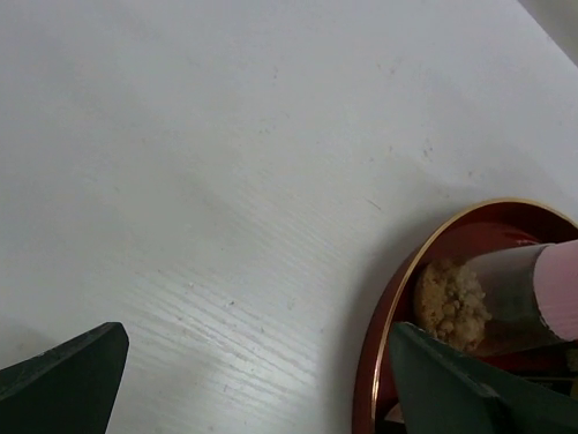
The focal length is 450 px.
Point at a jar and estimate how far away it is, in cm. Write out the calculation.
Pixel: (500, 302)
Endpoints: (526, 246), (540, 346)
Apparent size = √((540 - 526)² + (346 - 246)²) = 101 px
Actual size ≈ 5.0 cm
Distance from the camera = focal length × actual size / apparent size = 450 × 5.0 / 101 = 22.3 cm
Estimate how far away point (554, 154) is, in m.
0.384
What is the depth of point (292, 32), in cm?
26.9
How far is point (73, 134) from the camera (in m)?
0.201
